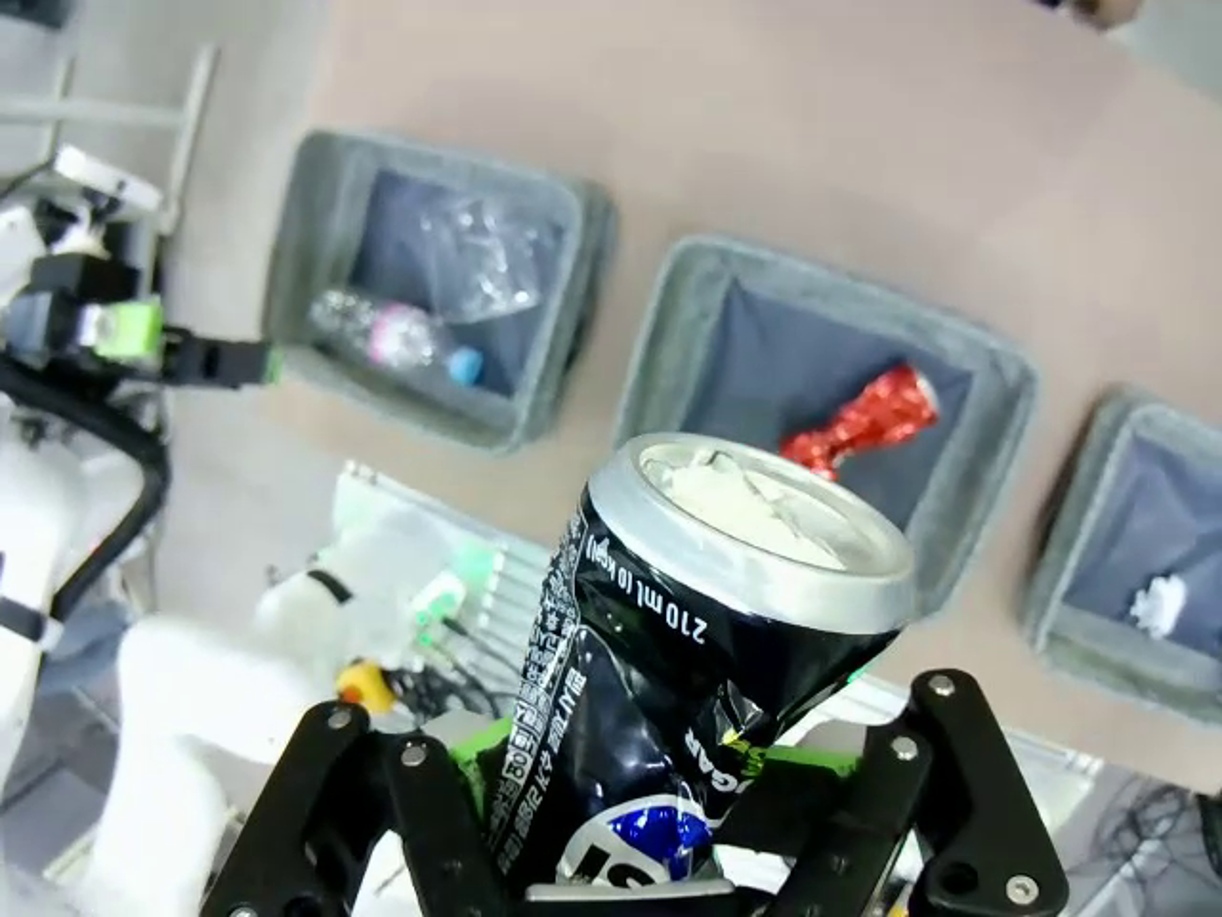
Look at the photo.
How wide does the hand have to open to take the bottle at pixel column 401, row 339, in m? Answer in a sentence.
Side to side, the width of the bottle at pixel column 401, row 339 is about 0.059 m.
